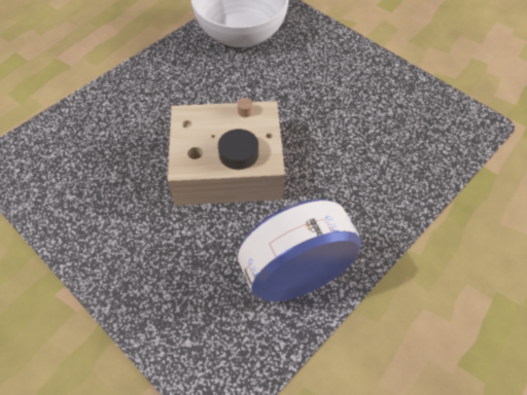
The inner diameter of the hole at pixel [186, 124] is 0.9 cm.
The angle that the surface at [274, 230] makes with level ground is 27 degrees.
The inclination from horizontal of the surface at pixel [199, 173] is 1 degree.
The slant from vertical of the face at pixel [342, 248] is 0 degrees.
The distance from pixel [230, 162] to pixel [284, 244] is 10.7 cm.
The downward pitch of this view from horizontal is 57 degrees.
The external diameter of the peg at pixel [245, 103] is 1.4 cm.
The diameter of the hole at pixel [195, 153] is 1.3 cm.
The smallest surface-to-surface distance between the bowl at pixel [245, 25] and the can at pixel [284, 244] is 22.7 cm.
